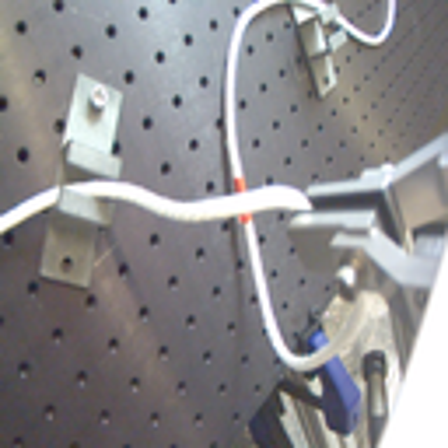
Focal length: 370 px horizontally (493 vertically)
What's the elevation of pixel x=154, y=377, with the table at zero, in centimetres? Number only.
0.0
